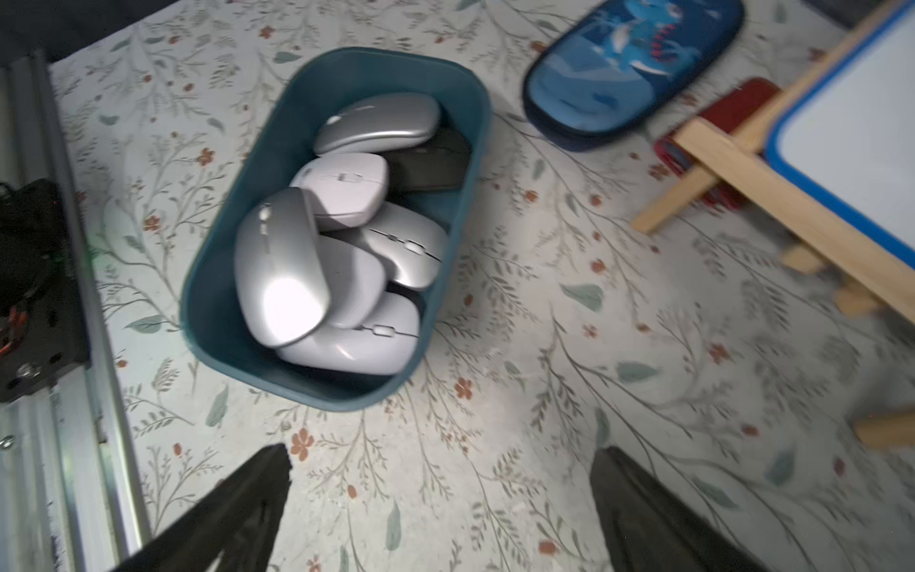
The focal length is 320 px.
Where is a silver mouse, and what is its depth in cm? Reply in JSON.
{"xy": [284, 292], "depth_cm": 19.6}
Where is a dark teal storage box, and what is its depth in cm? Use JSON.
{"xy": [348, 74], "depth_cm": 27.0}
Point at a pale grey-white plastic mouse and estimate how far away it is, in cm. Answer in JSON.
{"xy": [401, 237], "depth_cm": 24.4}
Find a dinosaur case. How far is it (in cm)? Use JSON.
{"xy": [640, 46], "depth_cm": 26.6}
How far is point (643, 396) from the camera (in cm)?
22.1
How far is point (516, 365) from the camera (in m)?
0.23
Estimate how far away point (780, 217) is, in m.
0.17
